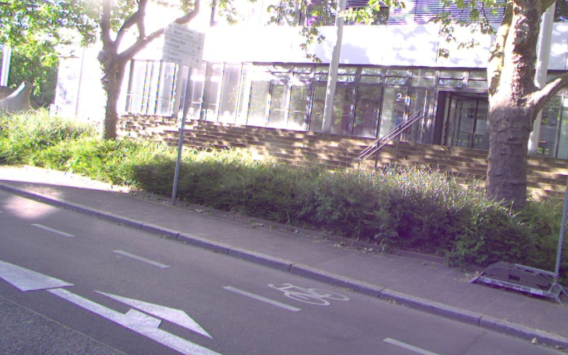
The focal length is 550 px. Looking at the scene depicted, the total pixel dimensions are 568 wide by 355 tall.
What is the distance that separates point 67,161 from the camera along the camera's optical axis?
14434 mm

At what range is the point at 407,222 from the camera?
8833 millimetres

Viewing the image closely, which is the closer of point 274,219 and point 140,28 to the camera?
point 274,219

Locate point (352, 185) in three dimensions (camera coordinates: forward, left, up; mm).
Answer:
(9617, -1226, -134)

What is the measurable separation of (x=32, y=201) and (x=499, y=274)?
340 inches

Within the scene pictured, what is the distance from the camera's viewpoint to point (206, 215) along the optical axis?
10.8 m

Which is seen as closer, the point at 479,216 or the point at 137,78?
the point at 479,216

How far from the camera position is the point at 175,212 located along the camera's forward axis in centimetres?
1089

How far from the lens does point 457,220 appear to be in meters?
8.21

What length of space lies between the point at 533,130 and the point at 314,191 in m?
3.83

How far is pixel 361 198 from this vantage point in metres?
9.45

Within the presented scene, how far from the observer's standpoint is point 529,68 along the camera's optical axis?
8221 mm

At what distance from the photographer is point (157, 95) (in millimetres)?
32454

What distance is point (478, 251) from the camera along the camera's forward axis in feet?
25.9

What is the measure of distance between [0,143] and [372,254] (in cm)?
1165

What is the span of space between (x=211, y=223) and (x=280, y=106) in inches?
787

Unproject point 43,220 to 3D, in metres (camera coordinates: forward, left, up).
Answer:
(9.12, 3.76, -0.64)

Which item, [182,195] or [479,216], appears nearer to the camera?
[479,216]

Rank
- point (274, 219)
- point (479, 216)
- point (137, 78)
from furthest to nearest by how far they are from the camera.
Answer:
point (137, 78) > point (274, 219) > point (479, 216)

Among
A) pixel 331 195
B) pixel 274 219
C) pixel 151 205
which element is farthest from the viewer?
pixel 151 205

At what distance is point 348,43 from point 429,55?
3.98 metres

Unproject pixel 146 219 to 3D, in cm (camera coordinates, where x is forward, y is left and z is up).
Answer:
(993, 237, -70)

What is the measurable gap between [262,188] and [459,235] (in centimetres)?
416
